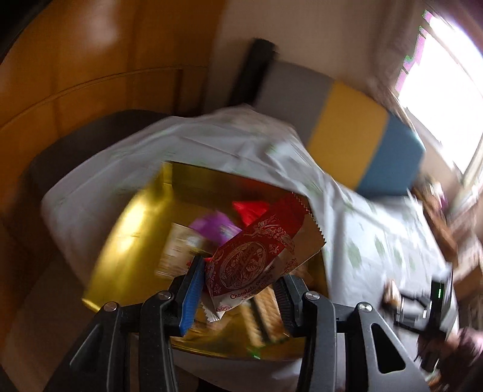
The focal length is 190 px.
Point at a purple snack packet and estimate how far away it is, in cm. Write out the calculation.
Pixel: (215, 226)
Edges: (207, 239), (224, 214)
Span in pixels = sqrt((224 - 207)**2 + (239 - 214)**2) = 30 px
Physical span ~ 4.4 cm
Distance from the camera = focal length * physical span / span in pixels = 190 * 4.4 / 30 = 27.9 cm
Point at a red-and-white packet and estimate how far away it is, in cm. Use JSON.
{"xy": [286, 236], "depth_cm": 9.5}
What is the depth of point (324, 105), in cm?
81.7
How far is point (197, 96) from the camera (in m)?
1.19
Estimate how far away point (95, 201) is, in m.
0.27
